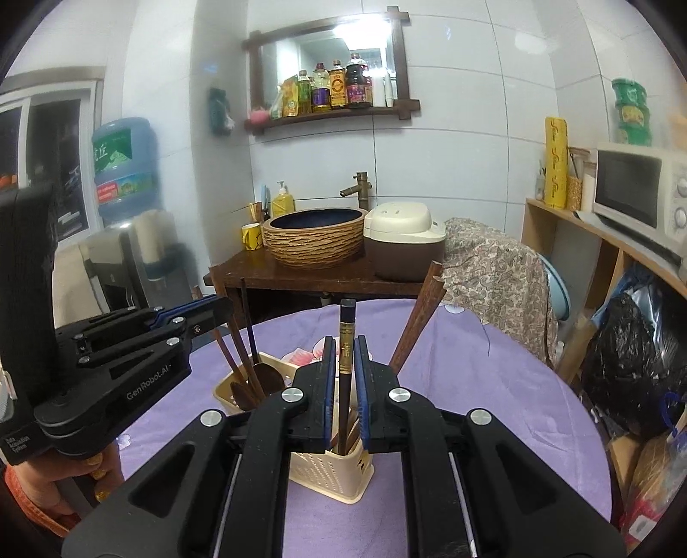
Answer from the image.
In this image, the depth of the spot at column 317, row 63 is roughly 89 centimetres.
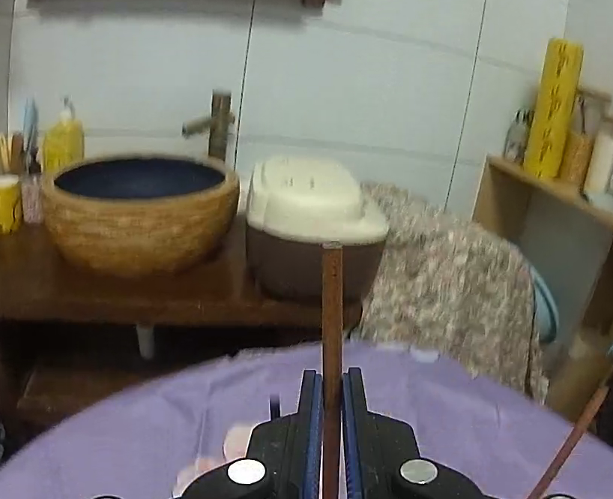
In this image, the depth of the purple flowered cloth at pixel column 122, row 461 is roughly 39 centimetres.
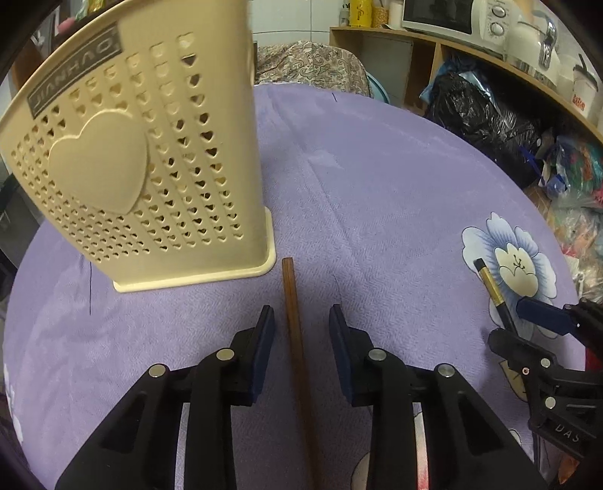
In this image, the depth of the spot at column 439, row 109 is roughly 46 centimetres.
